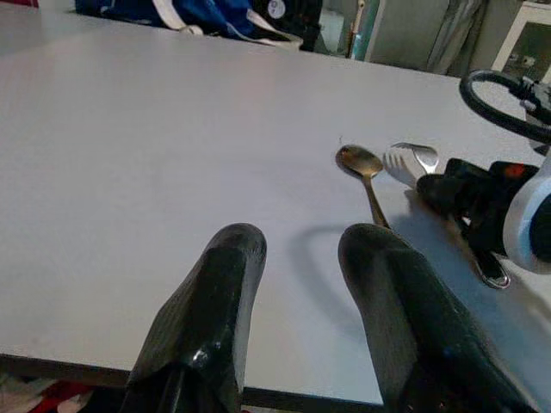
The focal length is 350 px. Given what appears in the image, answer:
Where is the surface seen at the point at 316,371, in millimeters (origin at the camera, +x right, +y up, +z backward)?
(19, -80, -170)

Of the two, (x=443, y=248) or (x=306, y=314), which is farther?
(x=443, y=248)

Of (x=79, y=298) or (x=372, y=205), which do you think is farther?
(x=372, y=205)

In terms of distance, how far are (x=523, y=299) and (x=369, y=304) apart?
20.7 centimetres

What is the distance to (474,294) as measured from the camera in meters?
0.227

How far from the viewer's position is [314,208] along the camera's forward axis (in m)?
0.284

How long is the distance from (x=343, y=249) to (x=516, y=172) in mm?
172

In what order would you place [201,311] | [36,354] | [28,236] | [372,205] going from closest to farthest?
[201,311] < [36,354] < [28,236] < [372,205]

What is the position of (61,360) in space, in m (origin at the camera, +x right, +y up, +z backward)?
(-0.096, -0.069, -0.157)

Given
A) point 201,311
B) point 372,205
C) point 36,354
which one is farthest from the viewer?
point 372,205

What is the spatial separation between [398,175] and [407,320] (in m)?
0.287

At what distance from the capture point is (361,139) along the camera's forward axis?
1.314 feet

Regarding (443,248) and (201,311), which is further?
(443,248)

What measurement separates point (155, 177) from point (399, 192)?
20.9 cm

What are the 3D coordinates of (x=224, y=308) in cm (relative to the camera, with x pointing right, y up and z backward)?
(-1.0, -1.8, -6.3)

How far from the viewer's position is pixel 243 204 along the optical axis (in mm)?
271

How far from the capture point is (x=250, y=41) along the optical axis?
82.8cm

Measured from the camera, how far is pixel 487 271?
0.235 metres

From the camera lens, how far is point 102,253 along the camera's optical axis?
0.679 ft

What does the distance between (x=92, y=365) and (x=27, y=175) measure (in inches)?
6.46

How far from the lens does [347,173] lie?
1.109ft

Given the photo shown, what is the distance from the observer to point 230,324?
0.061 metres

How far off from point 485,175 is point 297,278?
14.6cm
